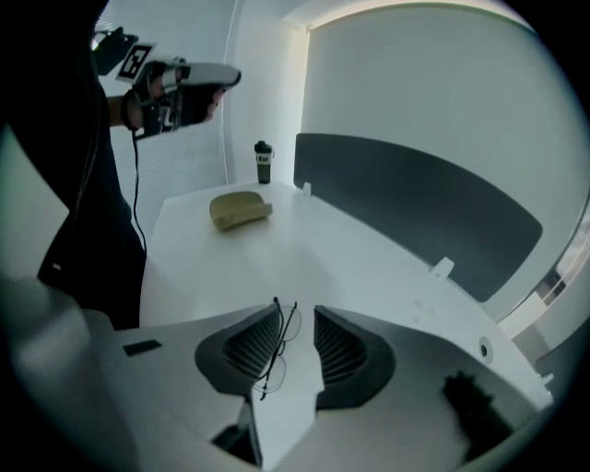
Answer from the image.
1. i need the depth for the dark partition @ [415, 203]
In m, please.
0.274 metres
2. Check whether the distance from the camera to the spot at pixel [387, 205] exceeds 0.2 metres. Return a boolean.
true
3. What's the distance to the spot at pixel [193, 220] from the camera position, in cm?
38.1 centimetres
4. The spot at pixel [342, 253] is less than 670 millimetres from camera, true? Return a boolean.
true
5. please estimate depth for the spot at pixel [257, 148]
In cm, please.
59.2 centimetres
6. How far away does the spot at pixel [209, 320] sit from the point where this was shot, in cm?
6.9 centimetres
